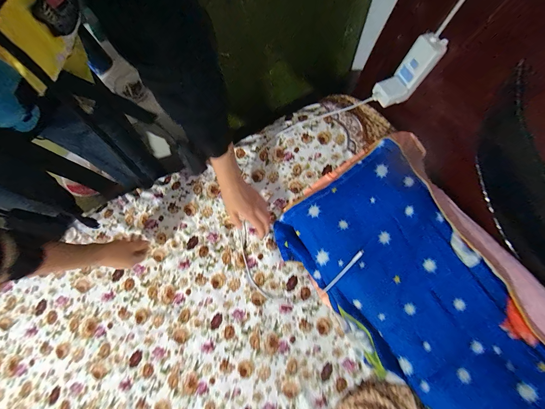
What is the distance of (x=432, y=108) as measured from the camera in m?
0.559

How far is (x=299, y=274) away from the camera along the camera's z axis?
581mm

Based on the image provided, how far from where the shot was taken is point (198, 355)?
1.801 feet

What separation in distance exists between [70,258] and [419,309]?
664 mm

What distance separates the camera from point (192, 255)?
0.612 metres

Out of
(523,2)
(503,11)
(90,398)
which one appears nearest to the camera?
(523,2)

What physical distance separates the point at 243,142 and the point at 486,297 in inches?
25.05

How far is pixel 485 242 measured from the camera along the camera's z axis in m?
0.479

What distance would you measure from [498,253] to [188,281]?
0.661m

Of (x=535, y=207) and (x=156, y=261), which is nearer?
(x=535, y=207)

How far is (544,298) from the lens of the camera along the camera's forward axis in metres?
0.432

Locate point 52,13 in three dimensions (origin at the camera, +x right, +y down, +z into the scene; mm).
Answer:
(-178, -155, 196)

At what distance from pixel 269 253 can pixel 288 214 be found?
0.106 meters

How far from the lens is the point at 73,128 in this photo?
0.465 m

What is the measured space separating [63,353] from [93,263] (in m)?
0.307

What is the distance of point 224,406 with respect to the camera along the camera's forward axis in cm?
52.2

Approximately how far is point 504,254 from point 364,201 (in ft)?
0.890

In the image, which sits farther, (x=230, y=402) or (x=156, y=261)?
(x=156, y=261)

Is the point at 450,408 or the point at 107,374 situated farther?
the point at 107,374

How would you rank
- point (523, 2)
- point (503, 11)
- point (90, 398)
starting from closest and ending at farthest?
point (523, 2) < point (503, 11) < point (90, 398)

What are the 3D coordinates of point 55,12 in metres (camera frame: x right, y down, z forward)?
(-0.177, -0.156, 0.198)

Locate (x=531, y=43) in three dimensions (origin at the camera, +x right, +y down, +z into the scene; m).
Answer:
(0.497, -0.309, 0.466)

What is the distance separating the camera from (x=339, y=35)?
0.749 m
